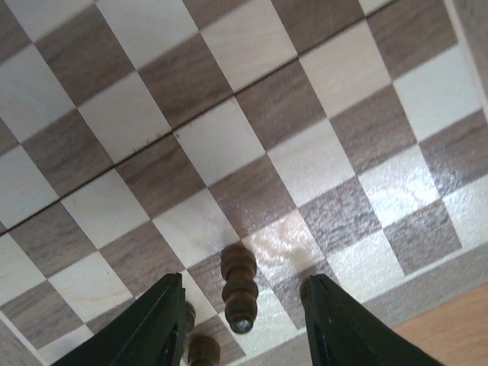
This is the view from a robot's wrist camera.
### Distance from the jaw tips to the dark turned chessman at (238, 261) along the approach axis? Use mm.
Roughly 37 mm.

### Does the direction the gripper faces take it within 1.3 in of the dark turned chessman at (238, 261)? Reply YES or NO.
YES.

